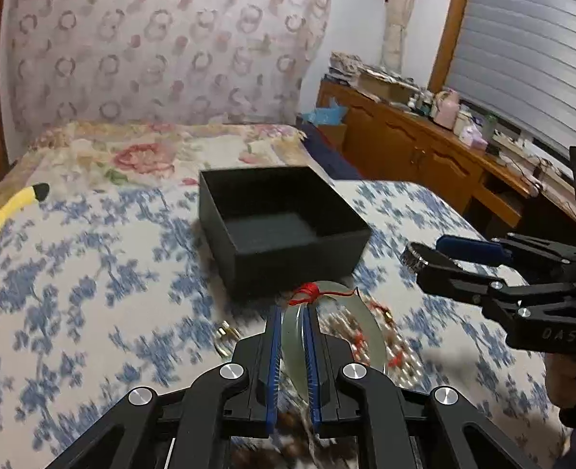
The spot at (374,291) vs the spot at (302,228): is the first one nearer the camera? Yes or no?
Yes
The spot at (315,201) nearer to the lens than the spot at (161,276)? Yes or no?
No
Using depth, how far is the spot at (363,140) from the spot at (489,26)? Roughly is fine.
Approx. 49 in
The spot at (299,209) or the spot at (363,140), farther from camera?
The spot at (363,140)
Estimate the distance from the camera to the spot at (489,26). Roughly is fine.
Approx. 48 in
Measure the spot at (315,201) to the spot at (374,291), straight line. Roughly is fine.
Approx. 5 in
